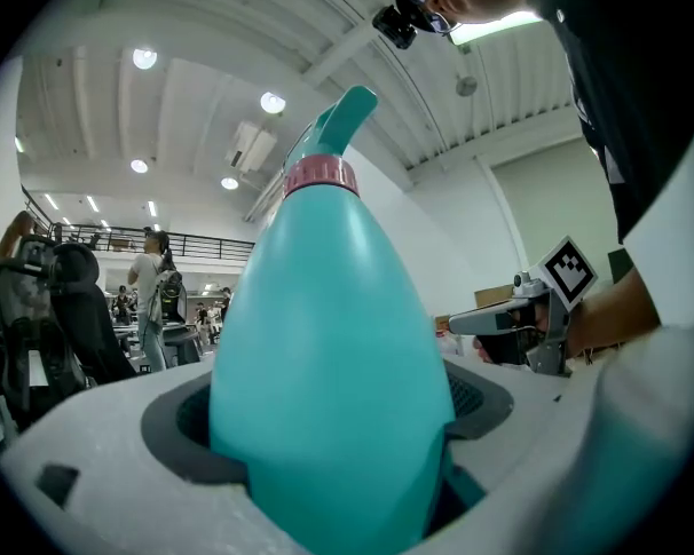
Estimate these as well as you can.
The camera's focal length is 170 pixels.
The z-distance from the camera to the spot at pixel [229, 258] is 5.39m.
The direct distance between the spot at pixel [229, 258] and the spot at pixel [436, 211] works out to 6.32m.
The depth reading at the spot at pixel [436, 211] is 2.19m.
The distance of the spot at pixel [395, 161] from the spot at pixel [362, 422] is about 2.57m.
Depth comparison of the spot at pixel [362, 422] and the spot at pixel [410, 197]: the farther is the spot at pixel [410, 197].
